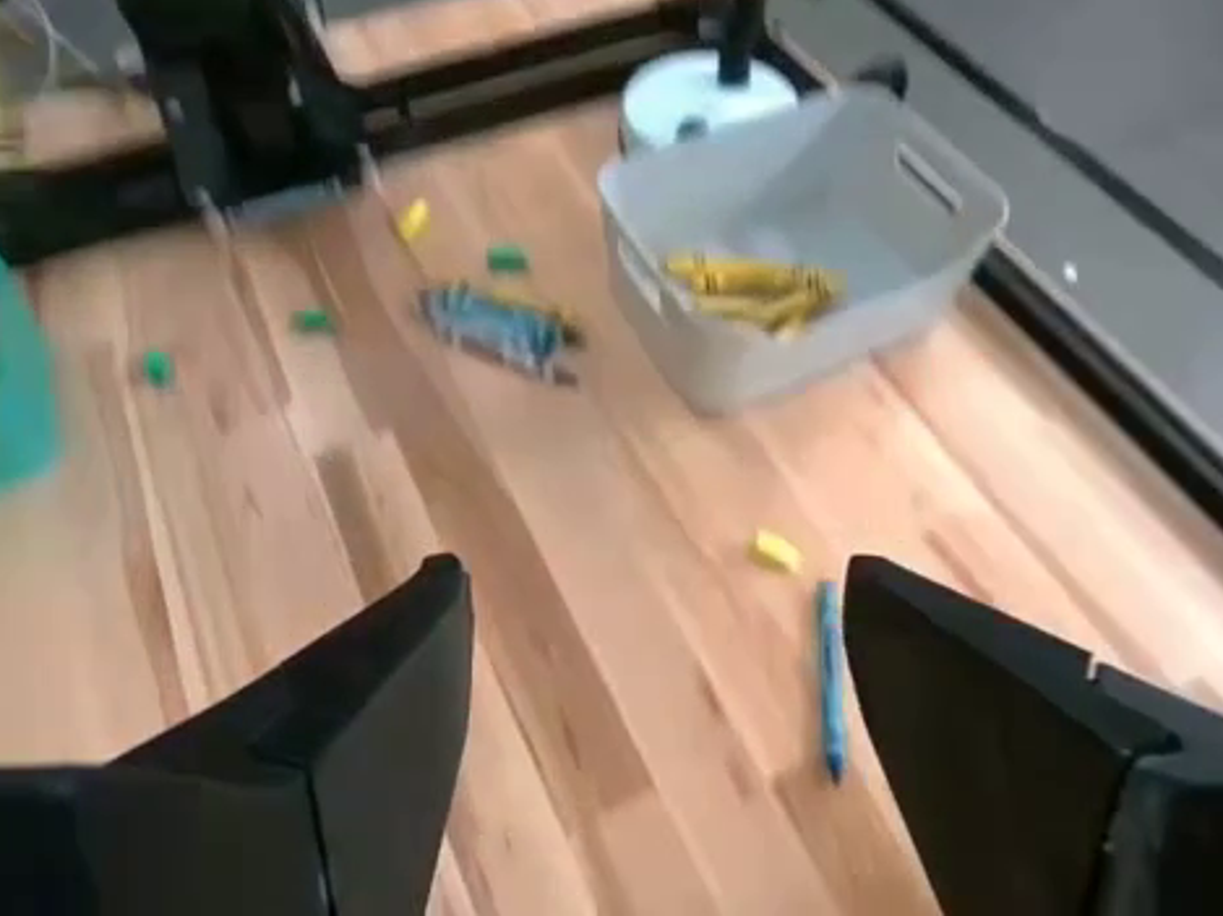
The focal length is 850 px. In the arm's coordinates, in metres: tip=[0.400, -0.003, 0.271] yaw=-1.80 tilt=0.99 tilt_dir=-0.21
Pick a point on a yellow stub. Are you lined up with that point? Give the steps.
Yellow stub: at (775, 551)
Going straight down, the gripper lands at: (642, 905)
Error right in the image: about 0.071 m
Error up in the image: about 0.154 m
Image right, in the arm's axes = (cos(yaw), sin(yaw)) = (cos(-1.80), sin(-1.80)) = (-0.227, -0.974)
Image up, in the arm's axes = (-sin(yaw), cos(yaw)) = (0.974, -0.227)
Move = error right * image right + error up * image up = 0.071 * (-0.227, -0.974) + 0.154 * (0.974, -0.227) = (0.134, -0.104) m
Goal = tip + move = (0.400, -0.003) + (0.134, -0.104) = (0.534, -0.107) m
Length of the move = sqrt(0.134^2 + (-0.104)^2) = 0.170 m
Lined up (within 0.02 m)? 0.170 >= 0.02, so no
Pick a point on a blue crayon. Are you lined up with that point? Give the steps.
Blue crayon: at (833, 729)
Going straight down, the gripper lands at: (642, 905)
Error right in the image: about 0.087 m
Error up in the image: about 0.068 m
Image right, in the arm's axes = (cos(yaw), sin(yaw)) = (cos(-1.80), sin(-1.80)) = (-0.227, -0.974)
Image up, in the arm's axes = (-sin(yaw), cos(yaw)) = (0.974, -0.227)
Move = error right * image right + error up * image up = 0.087 * (-0.227, -0.974) + 0.068 * (0.974, -0.227) = (0.046, -0.100) m
Goal = tip + move = (0.400, -0.003) + (0.046, -0.100) = (0.446, -0.103) m
Length of the move = sqrt(0.046^2 + (-0.100)^2) = 0.110 m
Lined up (within 0.02 m)? 0.110 >= 0.02, so no
